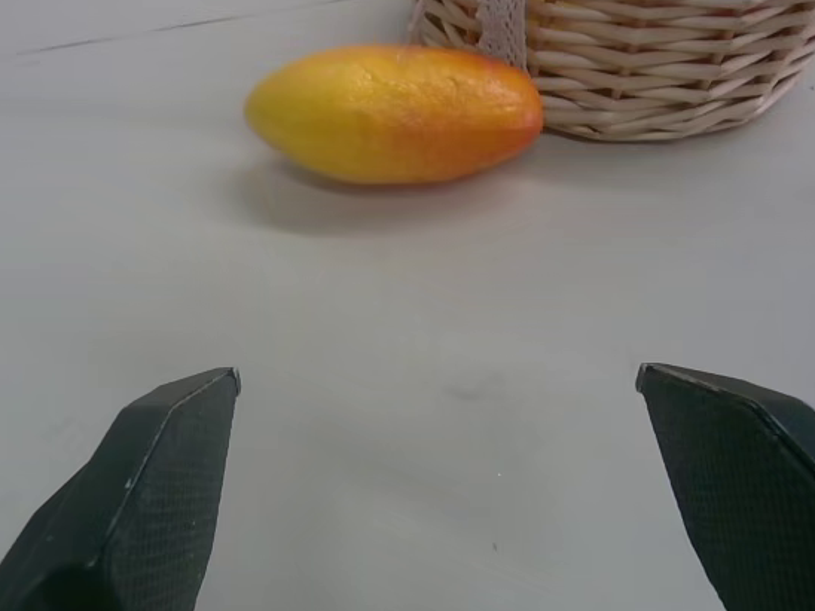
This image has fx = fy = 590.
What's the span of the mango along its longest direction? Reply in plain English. At its longest, the mango measures roughly 11.2 centimetres.
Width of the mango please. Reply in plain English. The real width of the mango is roughly 4.9 centimetres.
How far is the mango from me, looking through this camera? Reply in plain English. Measured from the camera, the mango is 20.5 centimetres away.
